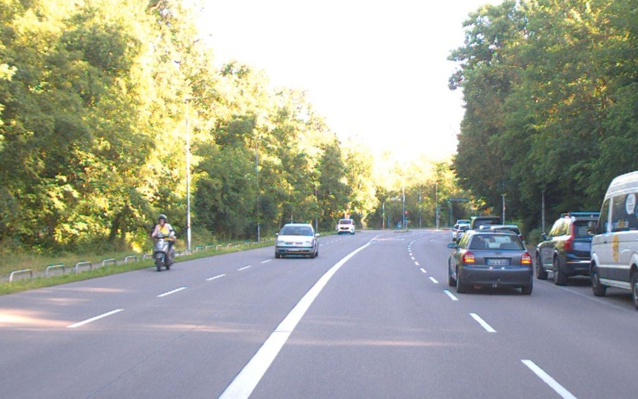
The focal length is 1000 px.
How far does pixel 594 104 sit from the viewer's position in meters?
50.1

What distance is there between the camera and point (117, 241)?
50.5 metres

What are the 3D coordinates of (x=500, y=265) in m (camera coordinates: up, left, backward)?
(-1.34, -3.86, -21.22)

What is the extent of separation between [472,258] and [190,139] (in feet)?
161

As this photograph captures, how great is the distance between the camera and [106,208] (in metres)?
54.3

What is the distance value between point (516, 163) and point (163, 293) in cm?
3855

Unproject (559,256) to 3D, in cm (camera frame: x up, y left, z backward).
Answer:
(-145, -639, -2639)

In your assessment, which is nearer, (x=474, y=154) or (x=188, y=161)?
(x=188, y=161)

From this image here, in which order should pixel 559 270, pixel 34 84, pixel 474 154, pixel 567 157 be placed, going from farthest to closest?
pixel 474 154
pixel 567 157
pixel 34 84
pixel 559 270

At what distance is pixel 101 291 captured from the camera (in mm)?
21584

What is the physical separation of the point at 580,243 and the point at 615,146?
45.0 ft

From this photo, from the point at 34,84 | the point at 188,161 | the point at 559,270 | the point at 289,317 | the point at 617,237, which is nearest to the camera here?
the point at 289,317

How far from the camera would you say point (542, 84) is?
45.7 metres

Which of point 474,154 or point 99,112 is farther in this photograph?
point 474,154

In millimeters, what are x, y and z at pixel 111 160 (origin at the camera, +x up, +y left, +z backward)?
(1591, 9023, -44576)

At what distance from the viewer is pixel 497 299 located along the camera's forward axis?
20.4 m

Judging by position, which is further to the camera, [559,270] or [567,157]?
[567,157]

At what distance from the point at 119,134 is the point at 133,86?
6.50m

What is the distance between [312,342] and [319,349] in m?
0.76

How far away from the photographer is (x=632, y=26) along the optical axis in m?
26.4

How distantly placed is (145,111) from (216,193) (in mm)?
22765

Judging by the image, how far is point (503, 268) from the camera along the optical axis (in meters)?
21.2

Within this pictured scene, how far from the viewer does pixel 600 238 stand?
22.0 m
